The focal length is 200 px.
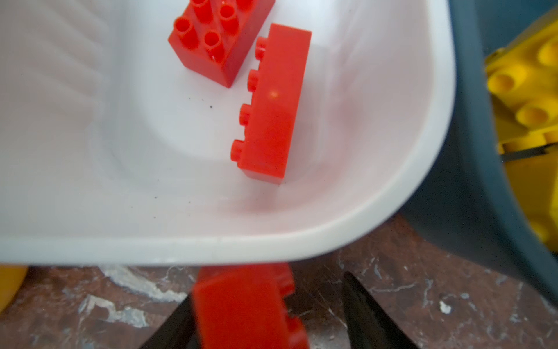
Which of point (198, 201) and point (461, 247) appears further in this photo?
point (198, 201)

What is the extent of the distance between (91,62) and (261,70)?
101 millimetres

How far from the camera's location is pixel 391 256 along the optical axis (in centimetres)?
10.8

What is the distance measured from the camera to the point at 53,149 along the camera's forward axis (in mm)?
89

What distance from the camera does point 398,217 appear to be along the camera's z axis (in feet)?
0.363

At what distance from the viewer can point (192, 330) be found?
0.208 ft

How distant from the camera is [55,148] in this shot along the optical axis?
0.296 ft

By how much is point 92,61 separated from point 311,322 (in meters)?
0.180

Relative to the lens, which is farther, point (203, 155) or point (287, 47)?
point (203, 155)

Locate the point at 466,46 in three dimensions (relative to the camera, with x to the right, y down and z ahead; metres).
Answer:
(0.050, -0.031, 0.051)

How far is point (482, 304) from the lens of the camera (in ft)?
0.345

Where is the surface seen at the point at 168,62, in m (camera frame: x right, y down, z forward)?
(-0.067, -0.063, 0.120)

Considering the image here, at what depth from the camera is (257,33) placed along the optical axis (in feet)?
0.390

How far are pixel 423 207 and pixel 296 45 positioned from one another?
84 mm

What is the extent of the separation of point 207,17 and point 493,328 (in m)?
0.215

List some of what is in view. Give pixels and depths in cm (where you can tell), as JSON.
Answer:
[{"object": "white container", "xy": [272, 247], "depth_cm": 4.7}, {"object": "red lego", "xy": [241, 308]}]

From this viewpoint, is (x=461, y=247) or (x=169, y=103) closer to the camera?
(x=461, y=247)

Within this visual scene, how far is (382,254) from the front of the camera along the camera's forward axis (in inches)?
4.25
